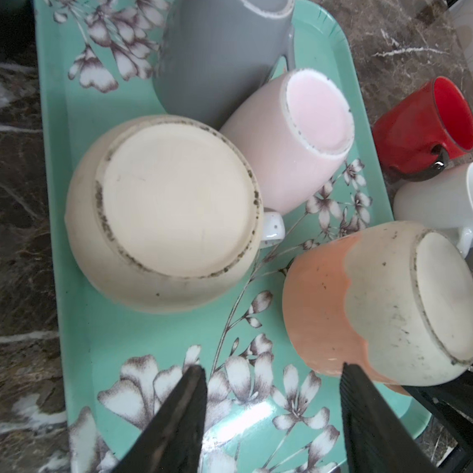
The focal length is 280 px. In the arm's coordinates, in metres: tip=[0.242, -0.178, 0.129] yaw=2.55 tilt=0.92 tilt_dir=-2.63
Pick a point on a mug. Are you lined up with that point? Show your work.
Mug: pixel (375, 302)
Going straight down, the gripper lands at: (187, 352)
Gap right in the image ≈ 0.067 m
Gap up in the image ≈ 0.027 m
Image right, in the arm's axes = (cos(yaw), sin(yaw)) = (cos(2.55), sin(2.55)) = (-0.830, 0.558)
Image up, in the arm's axes = (-sin(yaw), cos(yaw)) = (-0.558, -0.830)
Move = gap right * image right + gap up * image up = 0.067 * (-0.830, 0.558) + 0.027 * (-0.558, -0.830) = (-0.071, 0.015) m
New position = tip + move = (0.242, -0.178) + (-0.071, 0.015) = (0.171, -0.163) m
Length of the move = sqrt((-0.071)^2 + 0.015^2) = 0.073 m
Lined up (within 0.02 m)? 0.073 >= 0.02, so no
